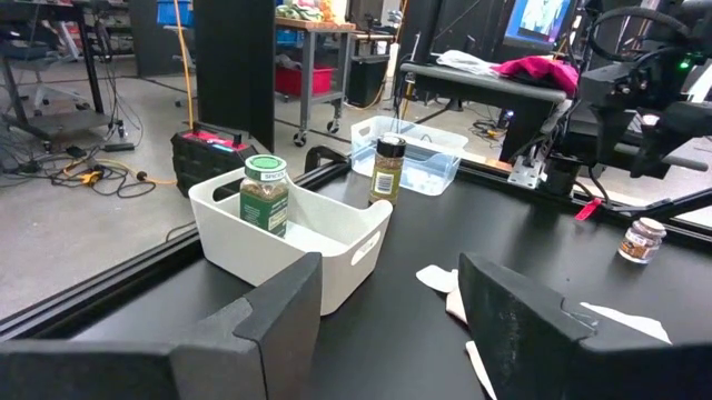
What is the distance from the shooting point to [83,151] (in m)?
2.550

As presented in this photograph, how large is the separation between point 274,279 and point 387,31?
5.215 metres

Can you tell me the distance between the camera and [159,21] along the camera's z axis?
3.388 meters

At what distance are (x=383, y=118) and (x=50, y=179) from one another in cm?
241.2

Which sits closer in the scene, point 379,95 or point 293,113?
point 293,113

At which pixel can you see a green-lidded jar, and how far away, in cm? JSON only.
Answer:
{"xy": [265, 195], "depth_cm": 39.2}

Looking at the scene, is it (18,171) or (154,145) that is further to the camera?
(154,145)

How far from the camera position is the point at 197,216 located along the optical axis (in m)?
0.374

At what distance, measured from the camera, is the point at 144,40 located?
421.4cm

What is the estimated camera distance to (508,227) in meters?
0.562

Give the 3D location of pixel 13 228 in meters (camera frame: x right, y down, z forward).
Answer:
(-1.680, 0.122, 1.736)

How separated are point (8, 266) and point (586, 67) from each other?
213.3 cm

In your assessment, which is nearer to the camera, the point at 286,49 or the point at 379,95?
the point at 286,49

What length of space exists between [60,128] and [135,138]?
0.475 metres

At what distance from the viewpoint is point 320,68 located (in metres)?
3.141

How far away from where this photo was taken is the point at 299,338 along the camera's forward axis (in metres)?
0.080

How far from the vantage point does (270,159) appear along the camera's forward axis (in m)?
0.403

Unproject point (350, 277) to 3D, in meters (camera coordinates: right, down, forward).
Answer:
(-0.008, 0.074, 0.360)
